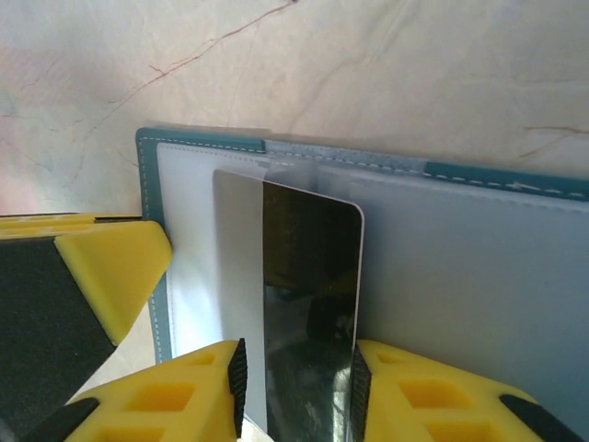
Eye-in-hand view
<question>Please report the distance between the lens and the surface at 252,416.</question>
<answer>In this image, the depth of the surface at 252,416 is roughly 12.9 cm.</answer>
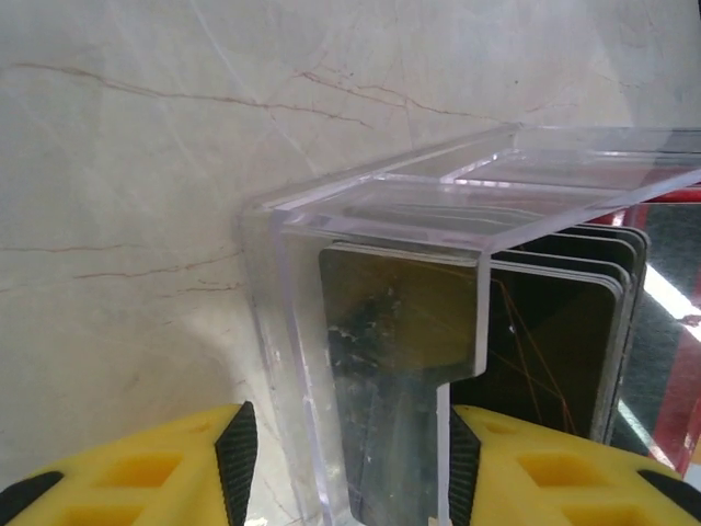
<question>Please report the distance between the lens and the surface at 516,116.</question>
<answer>In this image, the depth of the surface at 516,116 is roughly 13.1 cm.</answer>
